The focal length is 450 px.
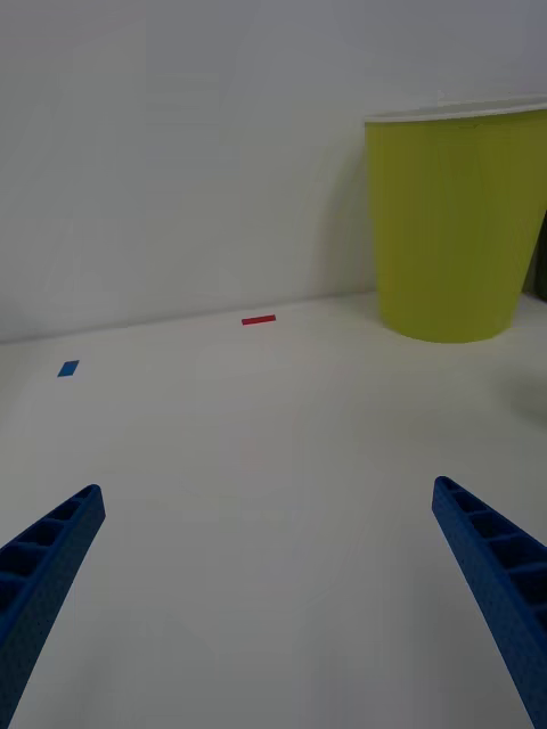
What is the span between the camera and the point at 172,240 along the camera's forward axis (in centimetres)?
58.0

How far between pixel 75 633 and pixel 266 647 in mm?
108

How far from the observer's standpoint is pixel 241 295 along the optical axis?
62.8 centimetres

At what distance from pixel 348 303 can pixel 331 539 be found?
391 mm

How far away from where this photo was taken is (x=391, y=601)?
246 mm

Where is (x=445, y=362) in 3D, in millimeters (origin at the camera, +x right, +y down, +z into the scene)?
(181, -4, 466)

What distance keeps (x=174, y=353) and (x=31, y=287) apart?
22.7cm

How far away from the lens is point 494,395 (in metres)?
0.41

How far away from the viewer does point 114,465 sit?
1.243ft

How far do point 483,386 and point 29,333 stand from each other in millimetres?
585

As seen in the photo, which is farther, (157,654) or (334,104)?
(334,104)

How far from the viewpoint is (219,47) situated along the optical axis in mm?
475

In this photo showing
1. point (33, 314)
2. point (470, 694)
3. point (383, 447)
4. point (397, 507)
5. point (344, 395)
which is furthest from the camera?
point (33, 314)

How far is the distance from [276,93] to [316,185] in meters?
0.11

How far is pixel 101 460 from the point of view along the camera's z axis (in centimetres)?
38.5

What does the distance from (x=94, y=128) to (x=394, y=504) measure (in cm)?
50.4

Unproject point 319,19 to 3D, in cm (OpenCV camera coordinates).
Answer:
(5.1, -37.0, 47.2)

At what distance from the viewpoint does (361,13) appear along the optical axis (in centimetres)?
47.4

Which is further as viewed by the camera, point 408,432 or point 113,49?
point 113,49

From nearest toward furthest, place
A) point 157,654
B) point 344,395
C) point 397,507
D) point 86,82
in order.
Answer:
point 157,654 → point 397,507 → point 344,395 → point 86,82

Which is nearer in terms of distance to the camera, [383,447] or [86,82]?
[383,447]

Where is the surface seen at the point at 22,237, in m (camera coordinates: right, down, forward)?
(-0.315, -0.163, 0.560)

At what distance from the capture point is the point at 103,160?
522 millimetres
